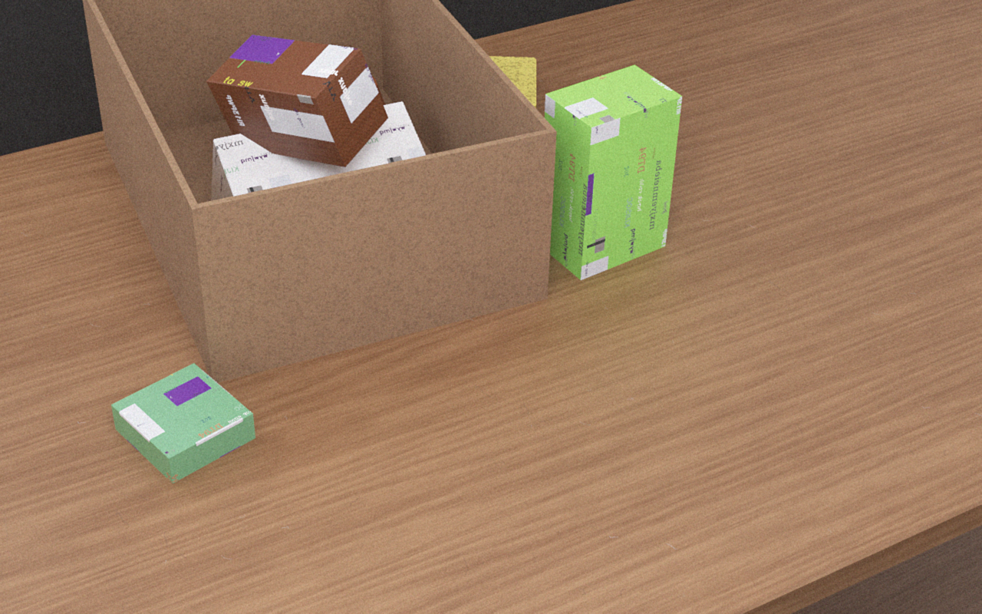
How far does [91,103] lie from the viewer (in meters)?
1.862

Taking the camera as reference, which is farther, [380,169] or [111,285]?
[111,285]

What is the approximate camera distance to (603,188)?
1.290 meters

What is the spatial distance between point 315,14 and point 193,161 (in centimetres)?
19.4

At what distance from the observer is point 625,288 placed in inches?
52.36

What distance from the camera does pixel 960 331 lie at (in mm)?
1291

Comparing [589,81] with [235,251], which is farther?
[589,81]

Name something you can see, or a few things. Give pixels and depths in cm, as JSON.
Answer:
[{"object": "box", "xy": [299, 98], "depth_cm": 121.4}]

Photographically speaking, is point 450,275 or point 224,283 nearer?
point 224,283

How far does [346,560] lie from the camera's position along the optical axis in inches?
42.06

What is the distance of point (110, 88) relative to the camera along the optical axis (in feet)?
4.498

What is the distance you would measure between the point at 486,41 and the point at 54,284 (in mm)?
601

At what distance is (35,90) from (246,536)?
925mm

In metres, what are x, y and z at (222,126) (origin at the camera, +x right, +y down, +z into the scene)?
(-0.274, -0.184, 1.529)

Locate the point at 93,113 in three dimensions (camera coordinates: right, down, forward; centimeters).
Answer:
(-49.4, -24.0, 187.1)

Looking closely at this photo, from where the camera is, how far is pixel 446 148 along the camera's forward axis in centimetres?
145.3

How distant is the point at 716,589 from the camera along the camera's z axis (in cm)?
105.5

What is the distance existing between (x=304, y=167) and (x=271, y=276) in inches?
5.90
